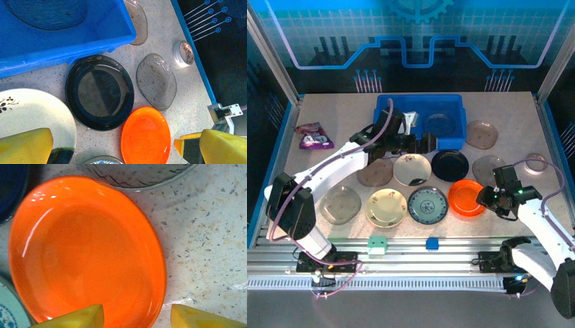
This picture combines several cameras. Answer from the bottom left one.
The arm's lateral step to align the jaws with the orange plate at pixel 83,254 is 0.047 meters left.
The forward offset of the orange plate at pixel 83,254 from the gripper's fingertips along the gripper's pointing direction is 0.063 meters.
